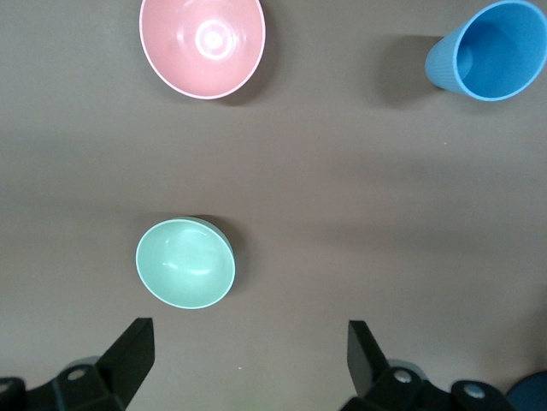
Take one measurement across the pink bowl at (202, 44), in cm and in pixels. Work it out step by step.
Physical size ≈ 12.9 cm
Edge pixels: (144, 49), (262, 49)
Size in pixels = 262 - 144 = 118 px
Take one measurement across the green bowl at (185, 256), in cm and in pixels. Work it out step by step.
Physical size ≈ 13.4 cm
Edge pixels: (136, 263), (234, 263)
Size in pixels = 234 - 136 = 98 px
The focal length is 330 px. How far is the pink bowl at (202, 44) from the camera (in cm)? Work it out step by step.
Depth = focal length * physical size / size in pixels = 330 * 12.9 / 118 = 36.1 cm
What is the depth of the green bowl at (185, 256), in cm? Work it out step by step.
Depth = focal length * physical size / size in pixels = 330 * 13.4 / 98 = 45.1 cm
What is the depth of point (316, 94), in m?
0.414
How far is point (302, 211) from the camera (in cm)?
46.5
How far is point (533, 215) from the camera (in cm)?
44.9
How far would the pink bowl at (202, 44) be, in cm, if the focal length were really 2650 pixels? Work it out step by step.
Depth = focal length * physical size / size in pixels = 2650 * 12.9 / 118 = 289.7 cm
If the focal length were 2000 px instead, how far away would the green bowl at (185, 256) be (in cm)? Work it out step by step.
Depth = focal length * physical size / size in pixels = 2000 * 13.4 / 98 = 273.5 cm
